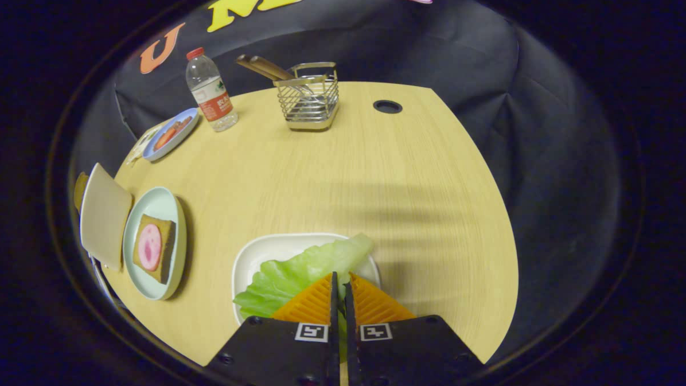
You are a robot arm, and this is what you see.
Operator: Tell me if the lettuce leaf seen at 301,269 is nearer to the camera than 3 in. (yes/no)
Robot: No
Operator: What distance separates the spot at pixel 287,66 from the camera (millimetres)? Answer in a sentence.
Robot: The camera sees the spot at pixel 287,66 at a depth of 431 mm.
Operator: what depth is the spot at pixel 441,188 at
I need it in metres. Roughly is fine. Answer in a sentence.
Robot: The camera is separated from the spot at pixel 441,188 by 0.21 m.
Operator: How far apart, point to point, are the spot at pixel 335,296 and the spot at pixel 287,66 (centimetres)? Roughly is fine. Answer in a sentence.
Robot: A string stretched from the spot at pixel 335,296 to the spot at pixel 287,66 would measure 66 cm.
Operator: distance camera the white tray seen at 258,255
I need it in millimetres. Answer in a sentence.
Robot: Looking through the camera, the white tray seen at 258,255 is about 162 mm away.
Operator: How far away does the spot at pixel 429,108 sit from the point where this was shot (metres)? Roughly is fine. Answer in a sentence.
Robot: The spot at pixel 429,108 sits 0.32 m from the camera.
